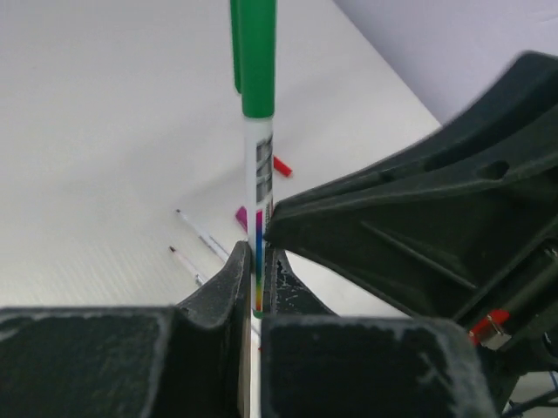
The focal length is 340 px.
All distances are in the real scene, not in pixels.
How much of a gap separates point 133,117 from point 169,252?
0.16 m

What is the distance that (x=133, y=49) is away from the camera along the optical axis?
1.390ft

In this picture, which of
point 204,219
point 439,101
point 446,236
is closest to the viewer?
point 446,236

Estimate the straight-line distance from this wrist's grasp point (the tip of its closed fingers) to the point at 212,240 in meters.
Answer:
0.21

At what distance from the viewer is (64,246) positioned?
0.972 ft

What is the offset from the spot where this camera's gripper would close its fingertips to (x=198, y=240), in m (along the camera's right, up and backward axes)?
(-0.082, -0.011, -0.195)

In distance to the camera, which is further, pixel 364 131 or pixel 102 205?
pixel 364 131

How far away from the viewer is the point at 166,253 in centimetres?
32.7

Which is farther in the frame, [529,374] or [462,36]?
[462,36]

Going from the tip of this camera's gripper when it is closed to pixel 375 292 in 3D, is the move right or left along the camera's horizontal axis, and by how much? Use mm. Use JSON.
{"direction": "right", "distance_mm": 37}

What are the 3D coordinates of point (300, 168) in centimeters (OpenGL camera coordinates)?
(2.9, 5.5, -44.0)

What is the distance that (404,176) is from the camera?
128 mm

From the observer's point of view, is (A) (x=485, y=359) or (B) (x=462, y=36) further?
(B) (x=462, y=36)

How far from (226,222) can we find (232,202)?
2.6 centimetres

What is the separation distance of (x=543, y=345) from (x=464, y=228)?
348 mm

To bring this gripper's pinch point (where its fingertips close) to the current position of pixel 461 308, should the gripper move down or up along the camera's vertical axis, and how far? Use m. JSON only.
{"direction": "down", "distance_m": 0.018}

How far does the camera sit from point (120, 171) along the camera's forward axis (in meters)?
0.35

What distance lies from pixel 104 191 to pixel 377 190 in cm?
29.4

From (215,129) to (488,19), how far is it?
1.535ft

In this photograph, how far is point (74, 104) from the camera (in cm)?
36.0

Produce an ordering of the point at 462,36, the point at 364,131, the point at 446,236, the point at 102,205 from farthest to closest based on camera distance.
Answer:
the point at 462,36 → the point at 364,131 → the point at 102,205 → the point at 446,236

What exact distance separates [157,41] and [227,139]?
16.9 centimetres

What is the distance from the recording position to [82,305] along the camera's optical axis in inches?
11.07

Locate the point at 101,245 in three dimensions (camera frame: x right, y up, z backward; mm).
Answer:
(-160, -31, -308)

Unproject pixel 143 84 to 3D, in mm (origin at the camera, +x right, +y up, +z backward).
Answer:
(-161, 152, -405)

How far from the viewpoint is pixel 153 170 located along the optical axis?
0.36 meters

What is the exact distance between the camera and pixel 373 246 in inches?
5.05
